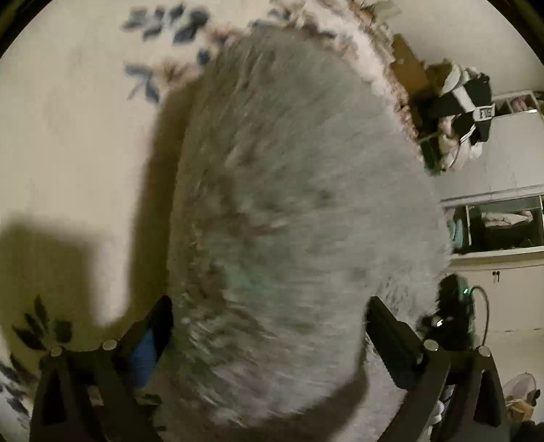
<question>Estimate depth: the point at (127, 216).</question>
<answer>Maybe 12.8 cm.</answer>
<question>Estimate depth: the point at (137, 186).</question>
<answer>Maybe 13.4 cm.</answer>
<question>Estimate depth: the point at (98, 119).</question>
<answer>Maybe 11.5 cm.</answer>
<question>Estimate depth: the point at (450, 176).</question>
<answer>Maybe 198.4 cm.</answer>
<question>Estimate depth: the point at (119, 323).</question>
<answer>Maybe 11.4 cm.</answer>
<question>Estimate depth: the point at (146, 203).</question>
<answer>Maybe 13.8 cm.</answer>
